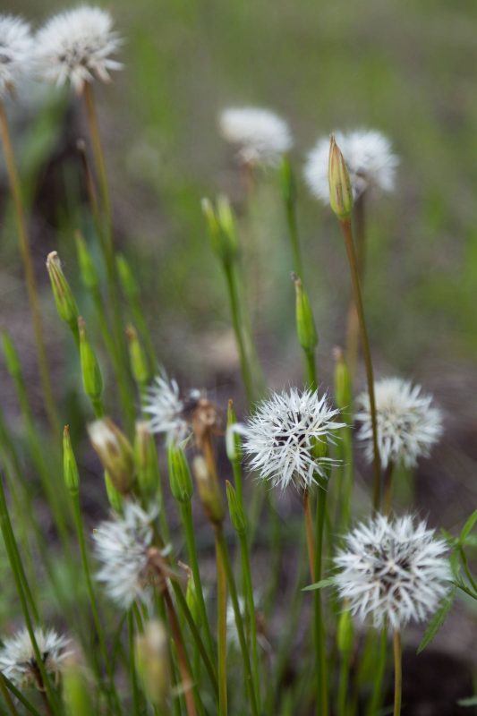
Along its longest axis, how long is the closed bud on stem at (89, 369)?
~0.035 m
Set the gripper width for the closed bud on stem at (89, 369): how wide is it?
~0.006 m
narrower than 0.02 m, the white dandelion puff at (392, 571)? Yes or no?
no
Teleop here, how wide is the bud with pointed tip at (339, 183) so I can set the jaws?
~0.007 m
Estimate depth: the green leaf at (437, 621).
~0.364 m
Estimate depth: the closed bud on stem at (89, 369).
~0.397 m
